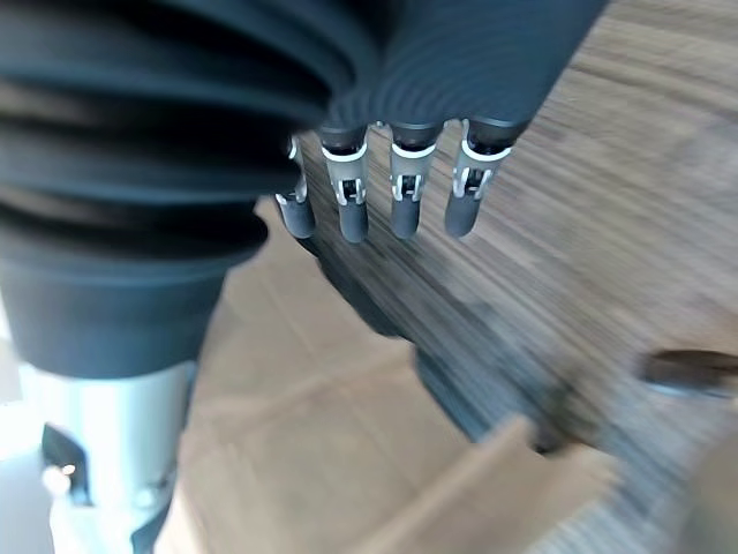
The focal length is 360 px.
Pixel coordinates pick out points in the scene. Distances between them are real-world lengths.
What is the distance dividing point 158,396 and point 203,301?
0.065ft

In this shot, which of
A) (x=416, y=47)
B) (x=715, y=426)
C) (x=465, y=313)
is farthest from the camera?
(x=465, y=313)

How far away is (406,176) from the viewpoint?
148 mm

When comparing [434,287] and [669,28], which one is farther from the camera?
[434,287]

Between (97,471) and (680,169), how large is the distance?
67.6 cm

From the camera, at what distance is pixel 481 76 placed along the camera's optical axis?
7.8 cm

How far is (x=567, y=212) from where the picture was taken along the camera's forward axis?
1.947 ft

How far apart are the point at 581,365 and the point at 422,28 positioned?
663mm

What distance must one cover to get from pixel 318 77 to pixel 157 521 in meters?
0.092

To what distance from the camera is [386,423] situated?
18.83 inches

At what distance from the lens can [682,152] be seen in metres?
0.486

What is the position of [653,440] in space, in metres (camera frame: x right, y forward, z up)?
(0.443, 0.534, -0.214)

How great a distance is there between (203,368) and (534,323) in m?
0.545

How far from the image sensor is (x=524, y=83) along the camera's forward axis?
8.2 centimetres

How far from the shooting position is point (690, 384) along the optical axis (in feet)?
1.598

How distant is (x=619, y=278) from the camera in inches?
21.62

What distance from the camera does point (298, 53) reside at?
5.5cm

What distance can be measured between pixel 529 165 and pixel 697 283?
0.297 meters

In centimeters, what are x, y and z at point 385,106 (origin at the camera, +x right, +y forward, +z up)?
(0.8, 8.1, 4.2)

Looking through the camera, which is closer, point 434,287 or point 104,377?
point 104,377

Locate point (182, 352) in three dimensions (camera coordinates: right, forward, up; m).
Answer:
(-0.031, 0.068, -0.011)

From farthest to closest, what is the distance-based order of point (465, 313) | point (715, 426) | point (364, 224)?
1. point (465, 313)
2. point (715, 426)
3. point (364, 224)
